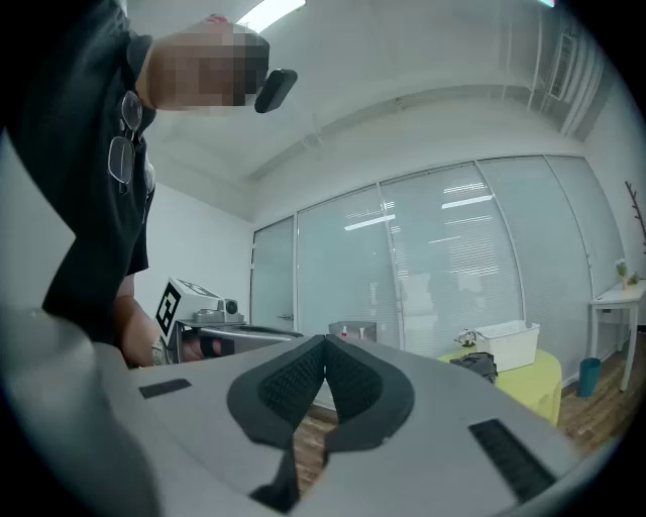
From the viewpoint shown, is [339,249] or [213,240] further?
[213,240]

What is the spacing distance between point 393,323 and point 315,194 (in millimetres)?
1712

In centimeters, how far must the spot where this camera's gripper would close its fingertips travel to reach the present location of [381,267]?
132.6

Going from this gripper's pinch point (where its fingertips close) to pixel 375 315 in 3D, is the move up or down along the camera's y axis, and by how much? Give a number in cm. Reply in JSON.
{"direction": "down", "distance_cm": 45.1}

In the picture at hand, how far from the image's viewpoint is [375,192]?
1500mm

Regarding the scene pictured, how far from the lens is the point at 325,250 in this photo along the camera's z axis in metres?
1.656

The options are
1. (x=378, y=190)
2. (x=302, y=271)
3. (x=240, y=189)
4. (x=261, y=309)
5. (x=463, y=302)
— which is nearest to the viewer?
(x=463, y=302)

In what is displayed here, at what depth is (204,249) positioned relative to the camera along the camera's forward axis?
5.595 feet

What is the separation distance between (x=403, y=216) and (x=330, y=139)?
1.704 metres

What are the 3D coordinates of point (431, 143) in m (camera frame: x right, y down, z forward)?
(1.182, -1.273, 1.252)

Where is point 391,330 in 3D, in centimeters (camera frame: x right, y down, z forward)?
(56.2, 61.6, 116.9)

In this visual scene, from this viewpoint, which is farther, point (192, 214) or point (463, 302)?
point (192, 214)

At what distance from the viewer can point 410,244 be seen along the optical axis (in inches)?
49.26

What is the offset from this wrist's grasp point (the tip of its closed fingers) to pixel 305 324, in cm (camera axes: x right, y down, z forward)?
(-20.9, 67.6, 148.2)

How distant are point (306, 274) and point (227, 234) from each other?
1371 millimetres

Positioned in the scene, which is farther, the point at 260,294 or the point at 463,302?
the point at 260,294

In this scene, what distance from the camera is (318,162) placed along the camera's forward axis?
79.07 inches

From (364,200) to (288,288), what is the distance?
1349mm

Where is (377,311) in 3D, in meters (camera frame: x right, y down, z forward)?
(0.457, 0.469, 1.264)

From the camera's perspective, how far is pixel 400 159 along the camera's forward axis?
1414 millimetres

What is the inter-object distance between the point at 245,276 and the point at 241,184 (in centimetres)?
165.8

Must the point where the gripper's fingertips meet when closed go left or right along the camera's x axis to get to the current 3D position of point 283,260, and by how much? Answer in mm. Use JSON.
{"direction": "left", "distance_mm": 542}

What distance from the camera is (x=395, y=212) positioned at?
53.98 inches

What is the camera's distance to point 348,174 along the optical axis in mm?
1703

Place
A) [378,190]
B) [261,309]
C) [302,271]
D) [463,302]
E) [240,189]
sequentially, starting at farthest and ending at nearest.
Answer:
[240,189], [261,309], [302,271], [378,190], [463,302]

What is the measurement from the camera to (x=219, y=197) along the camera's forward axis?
2.036m

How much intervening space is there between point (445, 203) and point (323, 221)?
1.285 metres
